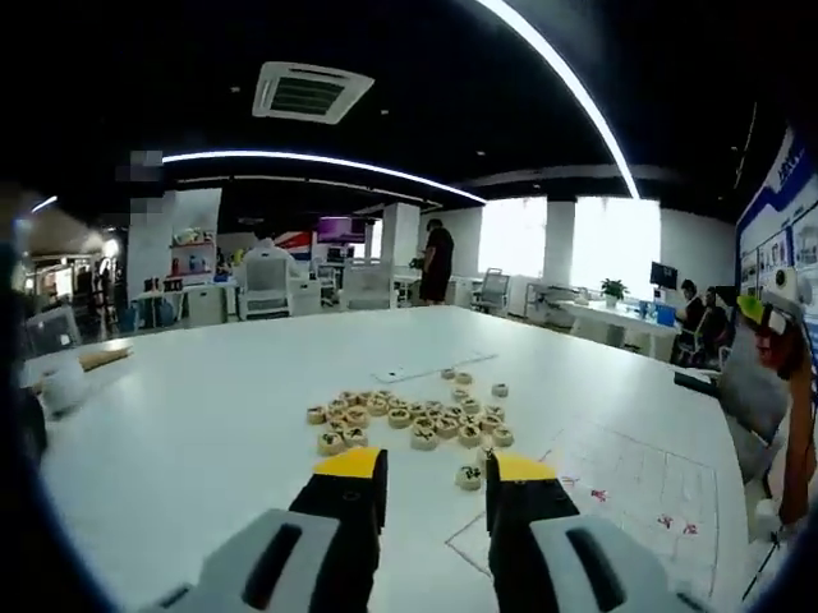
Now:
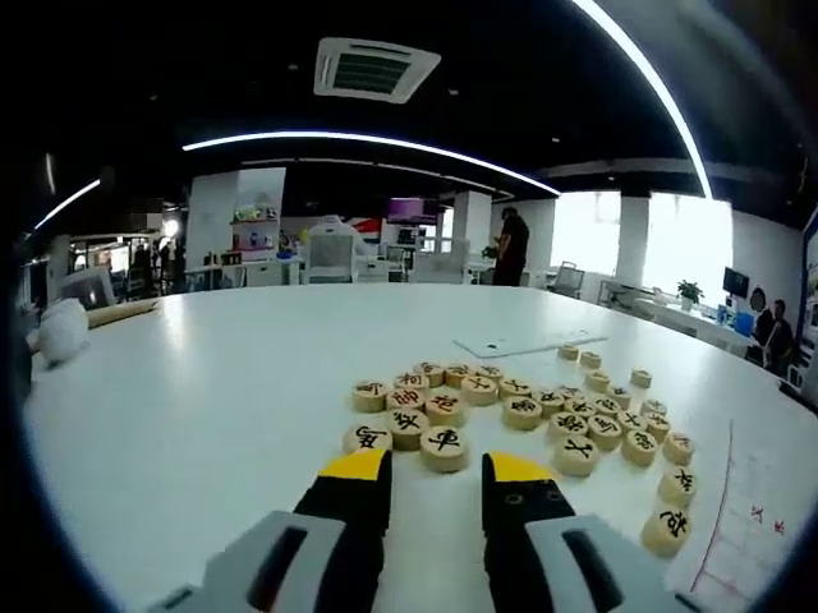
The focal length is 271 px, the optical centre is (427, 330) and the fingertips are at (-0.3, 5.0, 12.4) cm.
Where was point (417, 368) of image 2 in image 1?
[340, 395]
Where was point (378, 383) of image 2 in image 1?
[320, 406]
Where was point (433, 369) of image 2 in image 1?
[350, 396]
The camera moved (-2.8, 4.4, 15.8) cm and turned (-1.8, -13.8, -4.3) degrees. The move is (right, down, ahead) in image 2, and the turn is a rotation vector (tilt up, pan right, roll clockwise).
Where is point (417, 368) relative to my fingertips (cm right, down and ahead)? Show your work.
Same point in image 1: (340, 395)
Lens distortion: too large to triangulate
Estimated depth ~ 22.8 cm
Right of the camera = (x - centre x) * depth / focal length = (417 - 427) * 22.8 / 271 = -0.8 cm
Down from the camera = (y - centre y) * depth / focal length = (368 - 330) * 22.8 / 271 = 3.2 cm
Offset = (right, down, depth) - fingertips = (-0.8, 3.2, 22.8) - (-0.3, 5.0, 12.4) = (-0.5, -1.8, 10.4) cm
Is that point where the fingertips would close? no
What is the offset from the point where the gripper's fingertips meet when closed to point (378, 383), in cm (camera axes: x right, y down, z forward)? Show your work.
Same point in image 1: (320, 406)
Lens distortion: small
With the camera's turn undone = (320, 406) rotated by (1.8, 13.8, 4.3) degrees = (386, 387)
Disparity in x = 386 - 378 = 8 px, too small to triangulate
Estimated depth ~ 19.4 cm
Right of the camera = (x - centre x) * depth / focal length = (378 - 427) * 19.4 / 271 = -3.5 cm
Down from the camera = (y - centre y) * depth / focal length = (383 - 330) * 19.4 / 271 = 3.8 cm
Offset = (right, down, depth) - fingertips = (-3.5, 3.8, 19.4) - (-0.3, 5.0, 12.4) = (-3.2, -1.2, 7.0) cm
Is that point where the fingertips would close? no
